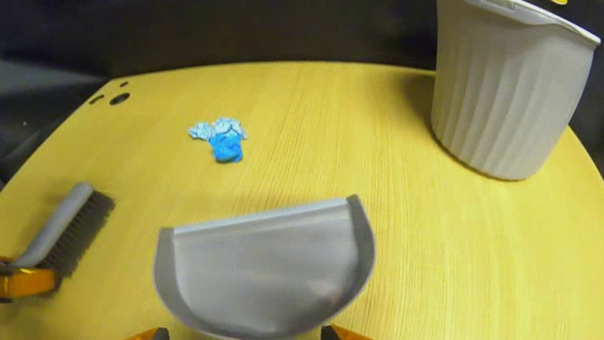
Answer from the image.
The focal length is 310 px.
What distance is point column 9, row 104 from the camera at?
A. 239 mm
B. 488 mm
B
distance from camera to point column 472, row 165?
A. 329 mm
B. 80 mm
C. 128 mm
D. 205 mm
A
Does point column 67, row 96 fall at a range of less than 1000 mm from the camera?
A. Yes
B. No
A
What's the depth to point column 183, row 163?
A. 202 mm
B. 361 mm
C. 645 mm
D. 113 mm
B
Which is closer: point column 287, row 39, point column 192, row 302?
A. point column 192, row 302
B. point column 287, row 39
A
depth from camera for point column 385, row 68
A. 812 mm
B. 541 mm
B
